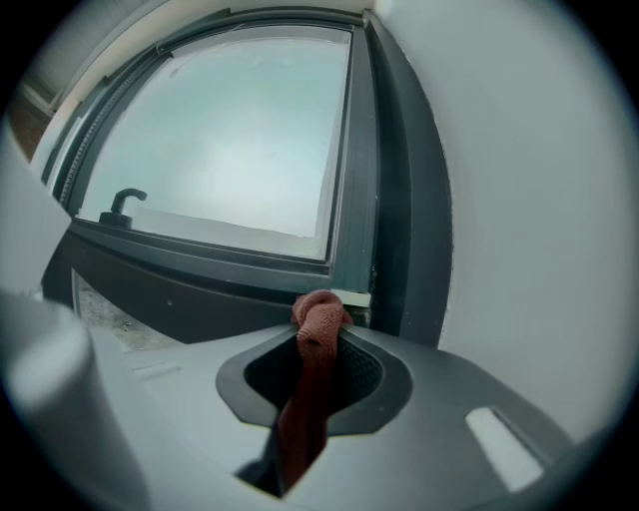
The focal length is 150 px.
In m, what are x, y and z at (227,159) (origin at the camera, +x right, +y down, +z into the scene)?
(-0.147, -0.146, 0.196)

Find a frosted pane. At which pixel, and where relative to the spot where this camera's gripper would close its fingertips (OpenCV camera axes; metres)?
(241, 129), offset (-0.129, -0.263, 0.094)

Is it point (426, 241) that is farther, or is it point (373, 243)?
point (373, 243)

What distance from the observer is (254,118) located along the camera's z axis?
20.4cm

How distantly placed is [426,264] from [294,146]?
0.241m

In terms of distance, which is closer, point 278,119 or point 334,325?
point 334,325

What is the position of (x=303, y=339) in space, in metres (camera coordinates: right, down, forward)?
(-0.011, 0.055, 0.085)

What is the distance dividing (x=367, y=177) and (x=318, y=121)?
19.6cm

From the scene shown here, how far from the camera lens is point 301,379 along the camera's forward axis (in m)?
0.089

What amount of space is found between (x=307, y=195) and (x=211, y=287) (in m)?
0.166

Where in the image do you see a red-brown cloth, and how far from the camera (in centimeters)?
(319, 316), 9.0 centimeters

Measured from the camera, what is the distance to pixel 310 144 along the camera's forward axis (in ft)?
0.699

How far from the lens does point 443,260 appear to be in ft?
0.308

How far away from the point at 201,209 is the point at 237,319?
174mm

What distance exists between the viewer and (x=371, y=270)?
0.115 meters

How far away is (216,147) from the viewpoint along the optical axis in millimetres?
194

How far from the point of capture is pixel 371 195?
120 mm

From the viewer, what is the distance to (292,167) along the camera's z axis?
8.18 inches

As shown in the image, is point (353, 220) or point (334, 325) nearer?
point (334, 325)
